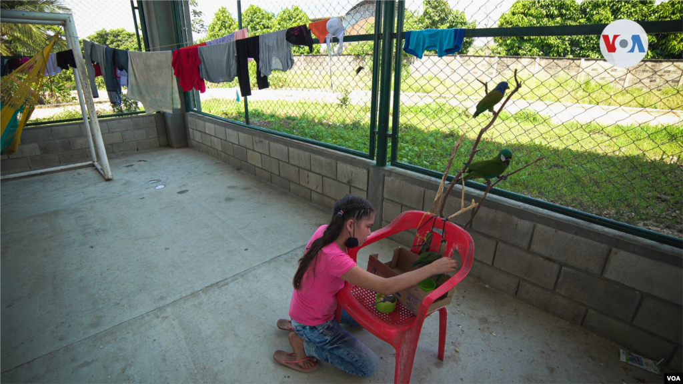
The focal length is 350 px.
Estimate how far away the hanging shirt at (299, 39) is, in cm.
317.2
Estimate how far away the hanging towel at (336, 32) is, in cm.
298.4
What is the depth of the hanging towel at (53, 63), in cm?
507.4
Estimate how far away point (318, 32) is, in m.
3.049
